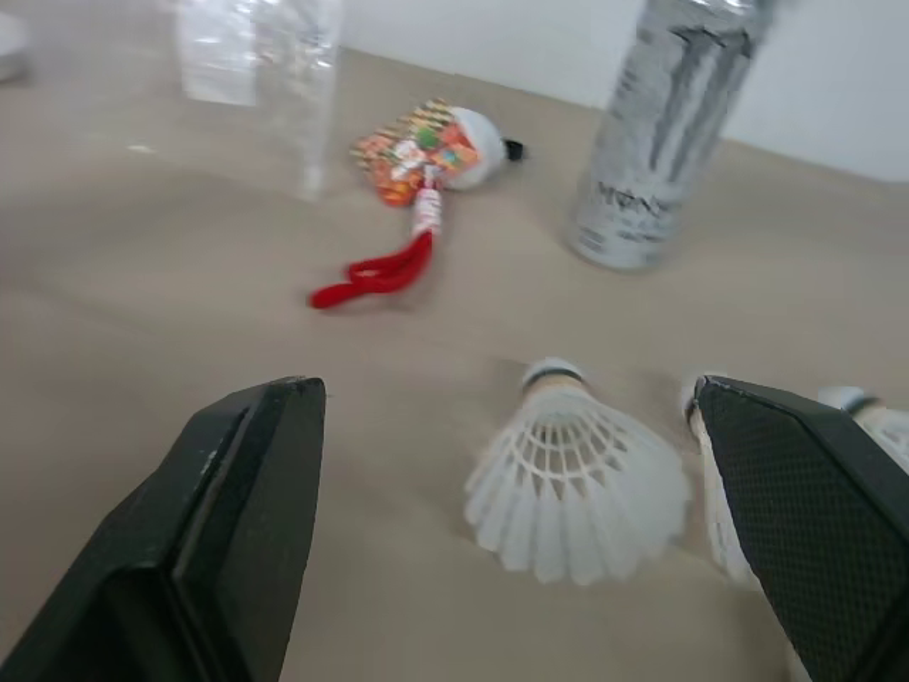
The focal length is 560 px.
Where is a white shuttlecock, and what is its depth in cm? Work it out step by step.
Pixel: (578, 493)
Edges: (501, 435), (648, 557)
Size in the image = √((648 - 501)² + (557 - 435)²) = 191 px
True size ≈ 6.5 cm
Depth = focal length × true size / size in the image = 560 × 6.5 / 191 = 19.1 cm
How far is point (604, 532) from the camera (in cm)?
18.8
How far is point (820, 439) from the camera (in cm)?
7.0
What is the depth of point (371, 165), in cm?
33.5
